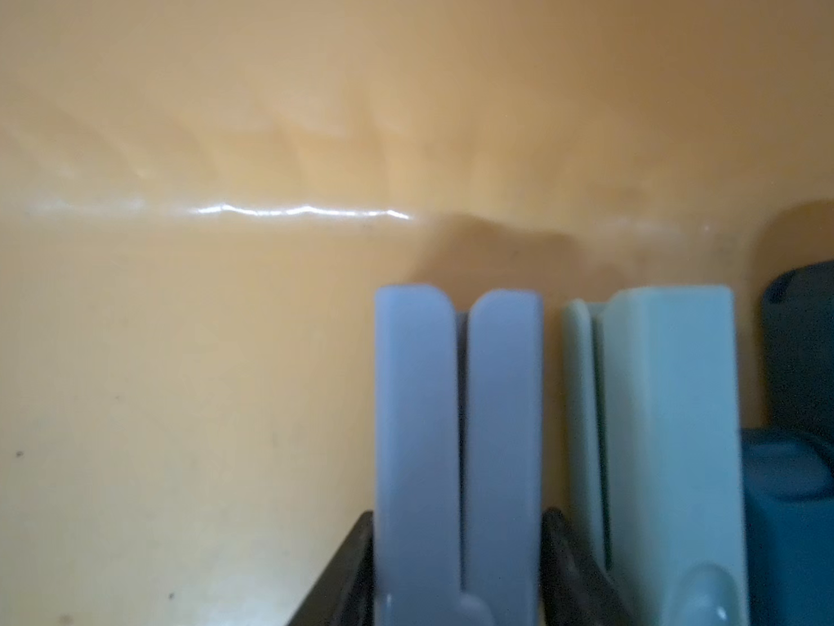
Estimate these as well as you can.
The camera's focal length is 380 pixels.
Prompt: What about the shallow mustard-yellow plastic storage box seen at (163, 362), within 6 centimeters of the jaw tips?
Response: No.

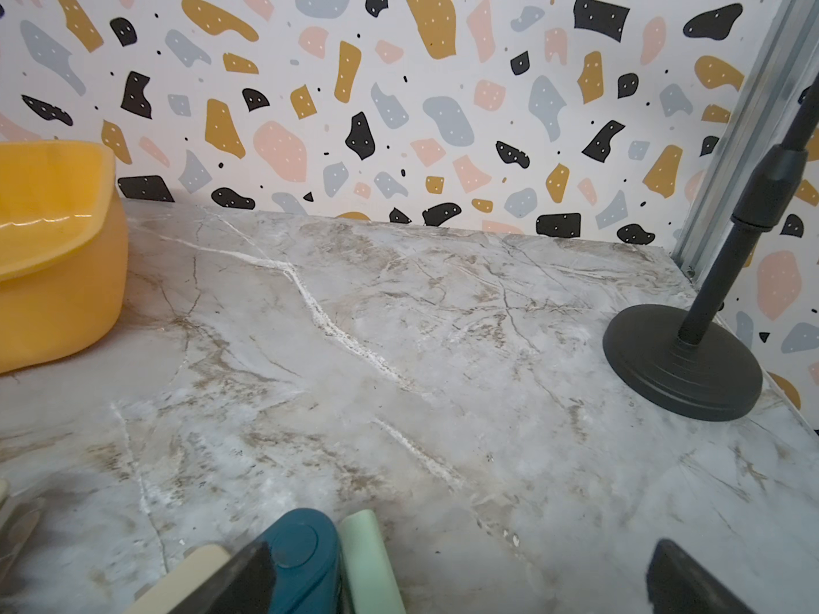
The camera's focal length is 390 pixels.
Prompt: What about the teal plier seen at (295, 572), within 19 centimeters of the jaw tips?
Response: Yes.

